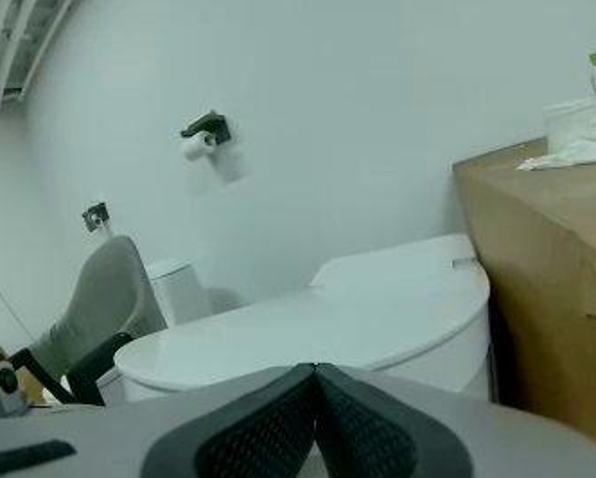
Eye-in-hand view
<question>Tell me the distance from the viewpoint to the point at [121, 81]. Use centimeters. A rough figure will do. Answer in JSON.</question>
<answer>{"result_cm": 117}</answer>
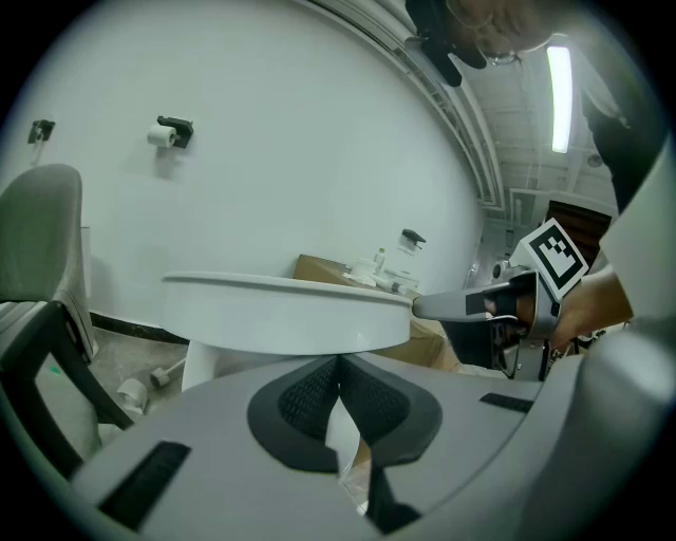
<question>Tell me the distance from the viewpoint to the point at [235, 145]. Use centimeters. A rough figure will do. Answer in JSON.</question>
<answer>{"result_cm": 57}</answer>
